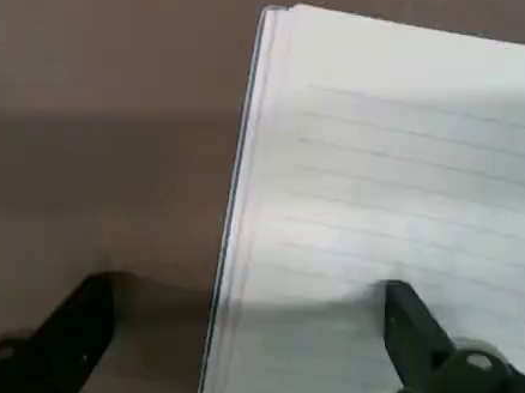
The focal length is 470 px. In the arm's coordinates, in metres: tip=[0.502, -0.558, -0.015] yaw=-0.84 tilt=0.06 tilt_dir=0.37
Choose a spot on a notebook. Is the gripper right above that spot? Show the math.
Notebook: at (478, 170)
Going straight down, the gripper lands at: (252, 283)
Gap right in the image: about 0.067 m
Gap up in the image: about 0.040 m
Image right, in the arm's axes = (cos(yaw), sin(yaw)) = (cos(-0.84), sin(-0.84)) = (0.667, -0.745)
Image up, in the arm's axes = (-sin(yaw), cos(yaw)) = (0.745, 0.667)
Move = gap right * image right + gap up * image up = 0.067 * (0.667, -0.745) + 0.040 * (0.745, 0.667) = (0.074, -0.023) m
Goal = tip + move = (0.502, -0.558) + (0.074, -0.023) = (0.576, -0.581) m
Distance to move = sqrt(0.074^2 + (-0.023)^2) = 0.077 m
Lined up (within 0.02 m)? 0.077 >= 0.02, so no
